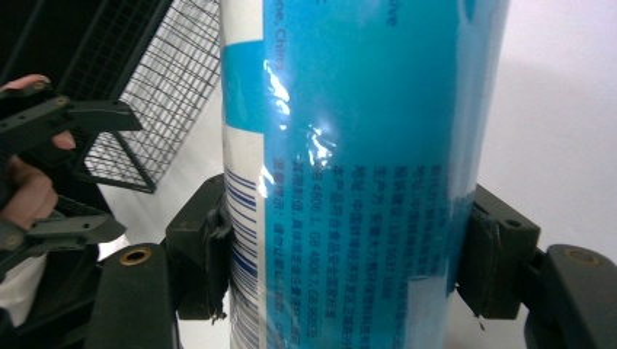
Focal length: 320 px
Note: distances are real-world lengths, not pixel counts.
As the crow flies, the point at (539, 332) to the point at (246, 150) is 2.8 inches.
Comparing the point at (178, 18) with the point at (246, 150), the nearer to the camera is the point at (246, 150).
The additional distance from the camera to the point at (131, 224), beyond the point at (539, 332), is 10.7 inches.
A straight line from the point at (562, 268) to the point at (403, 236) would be 1.3 inches long.
